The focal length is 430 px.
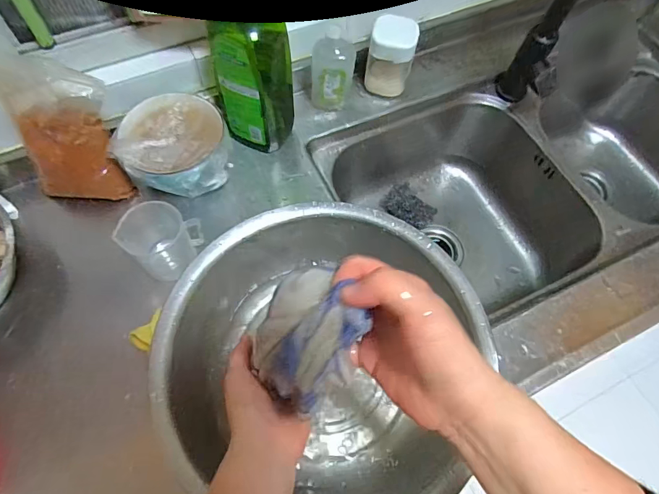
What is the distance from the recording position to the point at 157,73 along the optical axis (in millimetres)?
589

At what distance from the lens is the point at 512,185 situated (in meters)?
0.793

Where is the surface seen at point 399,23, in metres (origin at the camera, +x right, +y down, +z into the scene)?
(0.105, -0.334, 0.642)

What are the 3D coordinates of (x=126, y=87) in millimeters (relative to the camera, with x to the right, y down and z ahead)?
(-275, -216, 583)

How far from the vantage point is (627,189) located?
2.753 feet

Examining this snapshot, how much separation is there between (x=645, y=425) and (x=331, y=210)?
49.00 inches

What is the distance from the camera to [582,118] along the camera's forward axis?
34.92 inches

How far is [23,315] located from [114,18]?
1.316 ft

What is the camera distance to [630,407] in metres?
1.227

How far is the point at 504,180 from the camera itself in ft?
2.636

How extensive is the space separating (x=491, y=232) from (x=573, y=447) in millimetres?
628

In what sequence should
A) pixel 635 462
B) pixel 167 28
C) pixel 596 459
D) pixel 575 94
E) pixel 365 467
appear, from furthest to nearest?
1. pixel 635 462
2. pixel 575 94
3. pixel 167 28
4. pixel 365 467
5. pixel 596 459

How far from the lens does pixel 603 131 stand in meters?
0.874

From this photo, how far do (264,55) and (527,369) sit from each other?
1.691ft

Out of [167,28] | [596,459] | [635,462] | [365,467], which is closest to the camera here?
[596,459]

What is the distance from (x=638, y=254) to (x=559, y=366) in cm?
21.8

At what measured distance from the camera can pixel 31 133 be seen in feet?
1.722

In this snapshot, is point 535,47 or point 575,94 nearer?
point 535,47

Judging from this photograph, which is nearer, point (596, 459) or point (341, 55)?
point (596, 459)

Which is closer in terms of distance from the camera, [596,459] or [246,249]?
[596,459]

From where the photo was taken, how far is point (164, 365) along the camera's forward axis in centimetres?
43.8

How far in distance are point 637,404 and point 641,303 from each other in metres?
0.867

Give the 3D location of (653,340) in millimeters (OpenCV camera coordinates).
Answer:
(955, 276, 1267)
